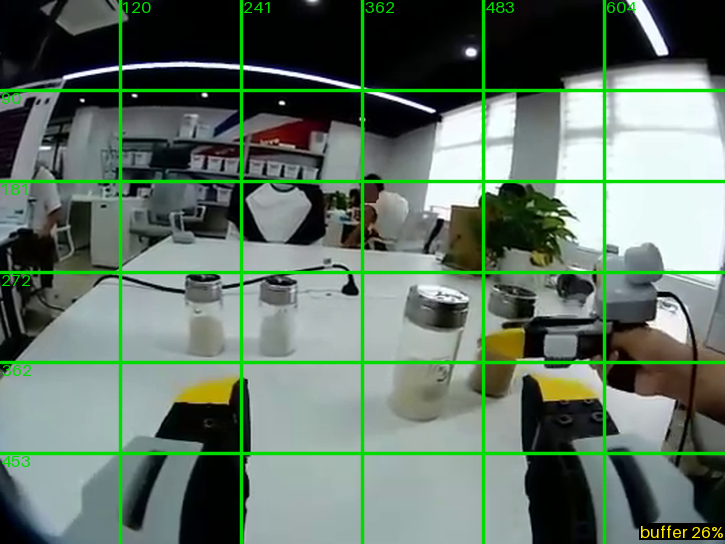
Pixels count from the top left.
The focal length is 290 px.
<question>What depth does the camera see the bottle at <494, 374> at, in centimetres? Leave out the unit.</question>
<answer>27.5</answer>
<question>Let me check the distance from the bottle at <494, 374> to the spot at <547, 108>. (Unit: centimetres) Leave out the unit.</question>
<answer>308.7</answer>
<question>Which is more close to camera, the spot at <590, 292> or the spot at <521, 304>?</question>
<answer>spot at <521, 304></answer>
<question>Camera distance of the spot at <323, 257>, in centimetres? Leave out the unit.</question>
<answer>96.4</answer>
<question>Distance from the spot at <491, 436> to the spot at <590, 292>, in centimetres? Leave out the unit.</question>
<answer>74.3</answer>
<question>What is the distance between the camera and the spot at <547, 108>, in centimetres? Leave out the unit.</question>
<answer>212.2</answer>
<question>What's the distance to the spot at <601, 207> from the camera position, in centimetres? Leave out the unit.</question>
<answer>173.0</answer>
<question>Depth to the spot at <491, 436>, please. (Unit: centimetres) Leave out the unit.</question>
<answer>21.3</answer>
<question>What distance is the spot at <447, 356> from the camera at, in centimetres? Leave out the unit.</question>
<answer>22.7</answer>
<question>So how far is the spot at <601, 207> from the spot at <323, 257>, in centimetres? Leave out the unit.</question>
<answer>229.7</answer>
